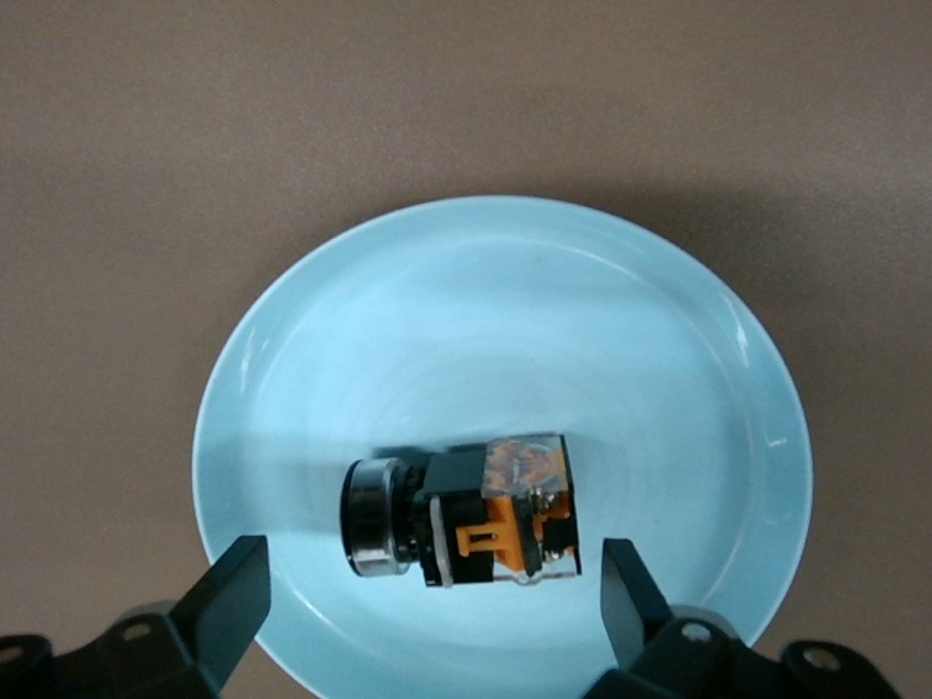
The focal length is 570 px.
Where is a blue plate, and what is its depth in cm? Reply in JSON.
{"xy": [457, 321], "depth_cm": 17.2}
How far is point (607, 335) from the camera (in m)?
0.170
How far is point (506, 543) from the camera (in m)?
0.155
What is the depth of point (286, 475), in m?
0.187
